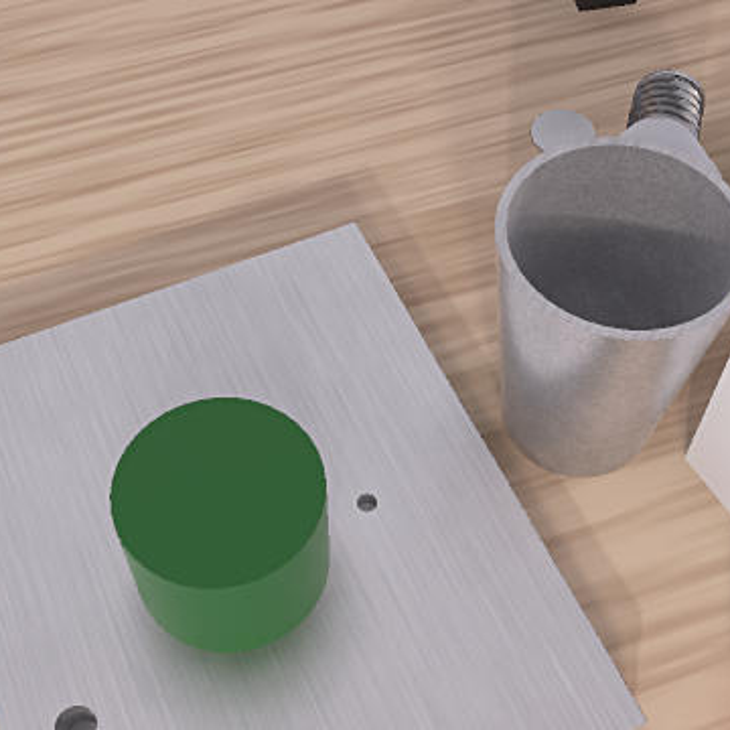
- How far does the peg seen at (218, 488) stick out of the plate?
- about 4 cm
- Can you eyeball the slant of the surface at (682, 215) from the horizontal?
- about 83 deg
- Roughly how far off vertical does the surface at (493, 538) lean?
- about 90 deg
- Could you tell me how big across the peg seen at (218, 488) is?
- about 5 cm
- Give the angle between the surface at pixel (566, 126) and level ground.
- about 0 deg
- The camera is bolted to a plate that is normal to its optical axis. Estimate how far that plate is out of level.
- about 33 deg
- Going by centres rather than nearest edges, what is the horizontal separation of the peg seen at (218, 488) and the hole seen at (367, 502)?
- about 4 cm
